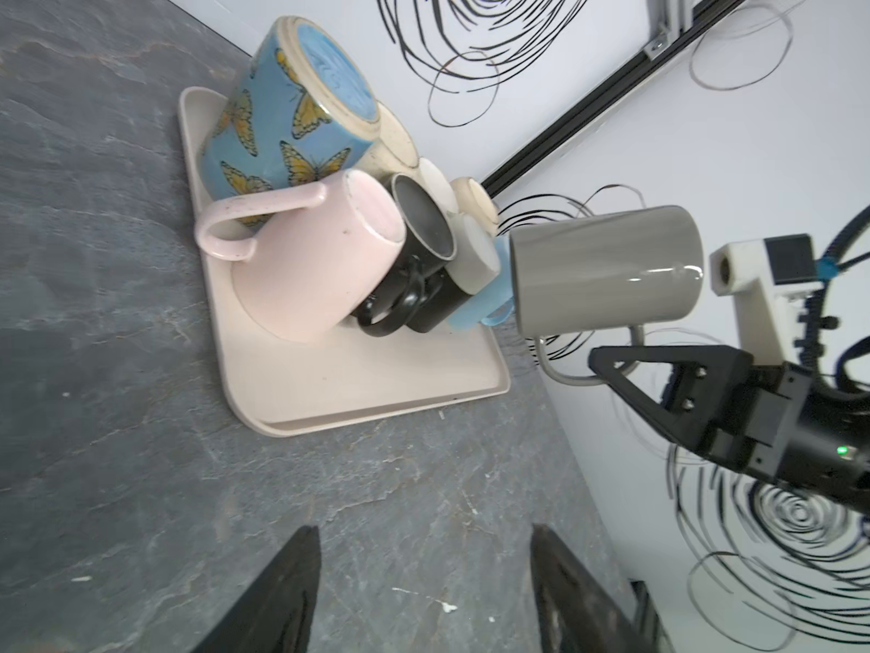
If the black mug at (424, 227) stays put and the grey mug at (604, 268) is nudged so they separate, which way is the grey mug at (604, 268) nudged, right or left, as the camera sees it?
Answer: right
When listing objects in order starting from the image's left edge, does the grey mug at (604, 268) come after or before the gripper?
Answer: after
